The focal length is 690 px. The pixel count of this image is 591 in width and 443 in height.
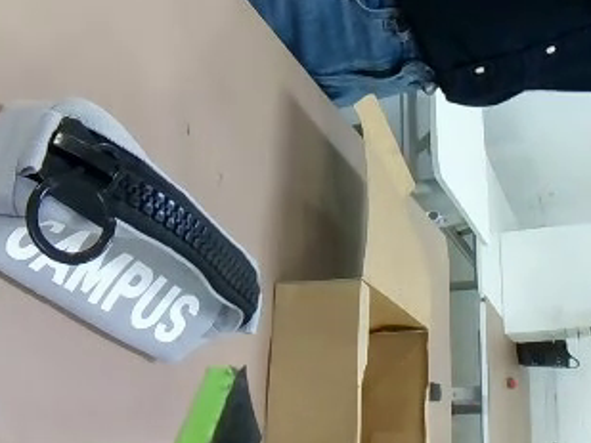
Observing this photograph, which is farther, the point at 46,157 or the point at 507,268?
the point at 507,268

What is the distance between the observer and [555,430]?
3148 mm

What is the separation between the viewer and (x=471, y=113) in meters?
1.70

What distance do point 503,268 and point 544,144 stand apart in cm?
87.5

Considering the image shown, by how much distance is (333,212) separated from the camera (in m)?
0.78

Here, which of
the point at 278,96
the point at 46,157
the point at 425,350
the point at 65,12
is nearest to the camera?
the point at 46,157

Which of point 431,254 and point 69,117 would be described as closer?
point 69,117

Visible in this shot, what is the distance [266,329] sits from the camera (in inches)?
24.28

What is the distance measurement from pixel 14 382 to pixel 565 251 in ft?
7.51

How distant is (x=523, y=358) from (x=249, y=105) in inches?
92.02

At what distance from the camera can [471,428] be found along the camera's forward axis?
2.12 meters

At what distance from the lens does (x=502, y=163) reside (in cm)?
322.8

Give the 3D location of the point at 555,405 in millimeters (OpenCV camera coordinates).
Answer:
(1256, 934, 3173)

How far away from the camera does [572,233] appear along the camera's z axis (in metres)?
2.35

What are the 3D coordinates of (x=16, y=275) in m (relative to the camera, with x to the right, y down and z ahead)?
(-0.148, 0.030, 0.347)

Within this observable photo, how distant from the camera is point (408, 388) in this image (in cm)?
79.0

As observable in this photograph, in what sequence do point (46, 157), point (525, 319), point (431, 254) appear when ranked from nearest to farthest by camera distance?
point (46, 157) < point (431, 254) < point (525, 319)

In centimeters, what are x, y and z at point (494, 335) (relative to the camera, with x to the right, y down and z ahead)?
(66.1, 39.2, 224.9)

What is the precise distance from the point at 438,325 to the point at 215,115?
0.73m

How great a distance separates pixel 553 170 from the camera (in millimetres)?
3238

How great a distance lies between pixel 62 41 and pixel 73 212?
13.7 cm

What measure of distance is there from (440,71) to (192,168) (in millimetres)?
394

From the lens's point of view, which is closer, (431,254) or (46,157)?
(46,157)
